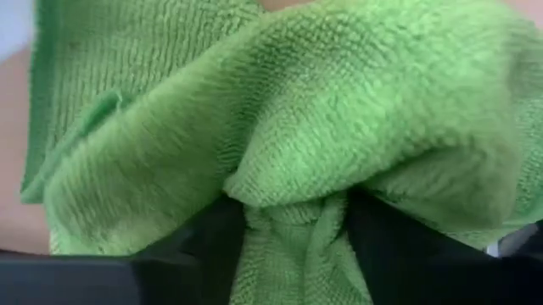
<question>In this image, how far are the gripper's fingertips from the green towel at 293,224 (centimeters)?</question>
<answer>1.9</answer>
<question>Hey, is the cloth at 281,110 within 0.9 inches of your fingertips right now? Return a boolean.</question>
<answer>False</answer>
